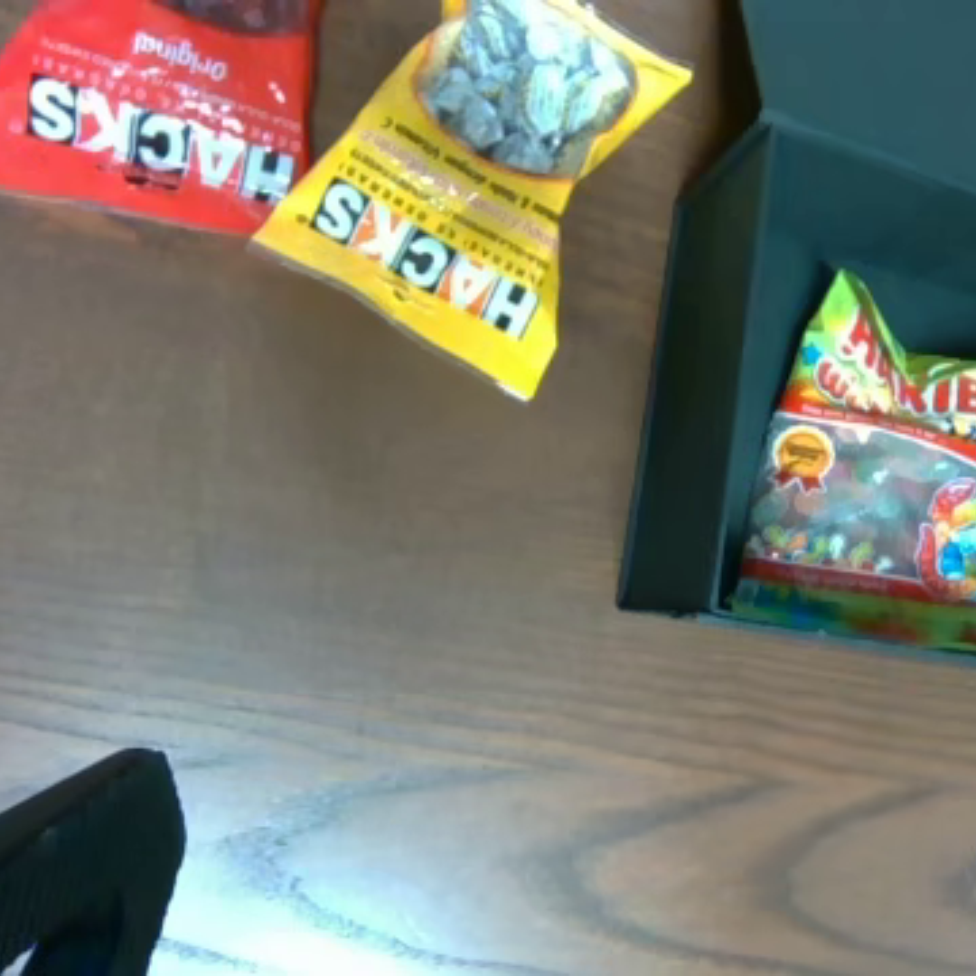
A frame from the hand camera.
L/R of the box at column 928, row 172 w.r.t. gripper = Right.
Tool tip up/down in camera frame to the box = Up.
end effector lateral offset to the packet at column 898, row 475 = Right by 5 inches.
